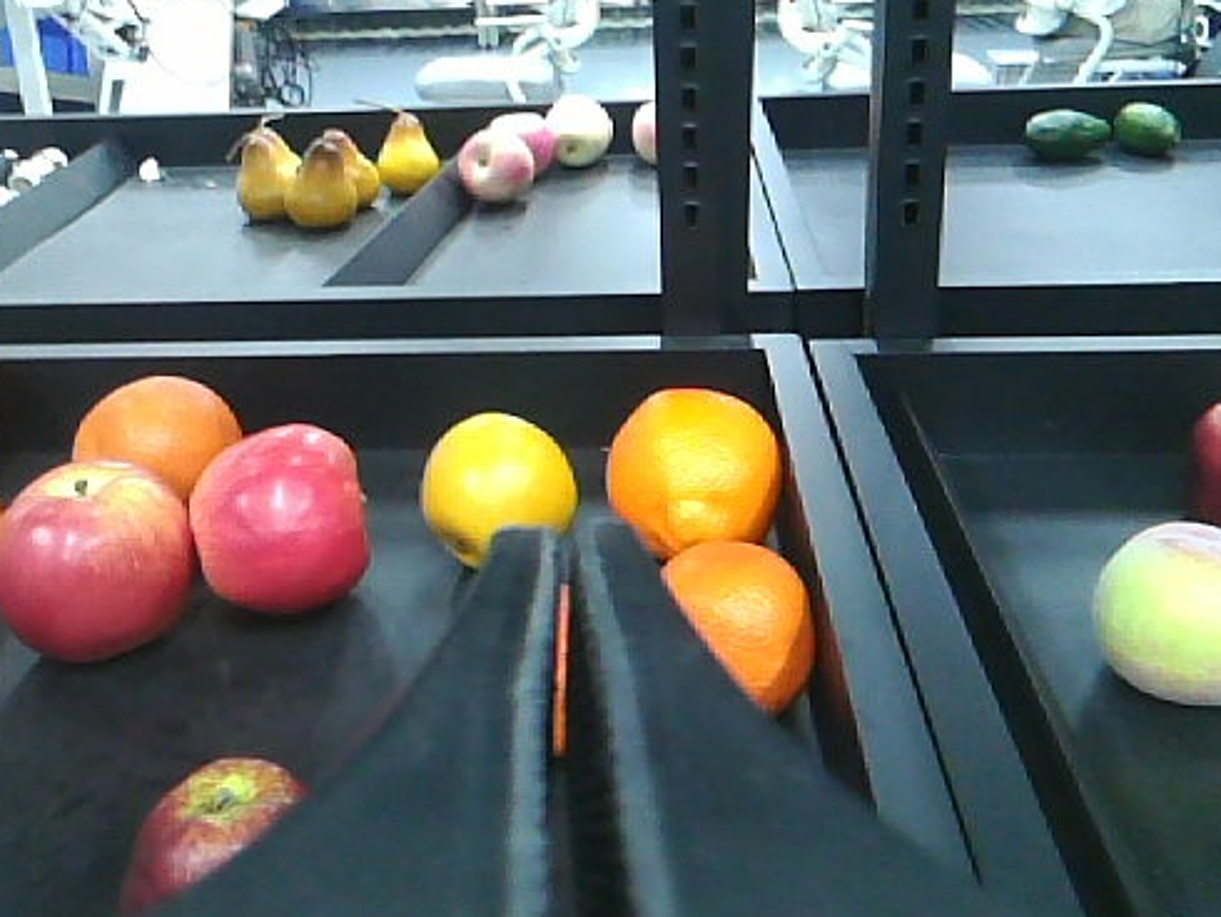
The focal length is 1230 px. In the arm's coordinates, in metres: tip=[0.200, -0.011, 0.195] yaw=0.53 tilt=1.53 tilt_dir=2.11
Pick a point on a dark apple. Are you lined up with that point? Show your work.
Dark apple: at (205, 826)
Spot straight below the gripper: below the image
Offset right in the image: about -0.110 m
Offset up in the image: about 0.196 m
Image right, in the arm's axes = (cos(yaw), sin(yaw)) = (cos(0.53), sin(0.53)) = (0.863, 0.506)
Image up, in the arm's axes = (-sin(yaw), cos(yaw)) = (-0.506, 0.863)
Move = offset right * image right + offset up * image up = -0.110 * (0.863, 0.506) + 0.196 * (-0.506, 0.863) = (-0.194, 0.113) m
Goal = tip + move = (0.200, -0.011) + (-0.194, 0.113) = (0.006, 0.102) m
Length of the move = sqrt((-0.194)^2 + 0.113^2) = 0.225 m
Lined up (within 0.02 m)? 0.225 >= 0.02, so no
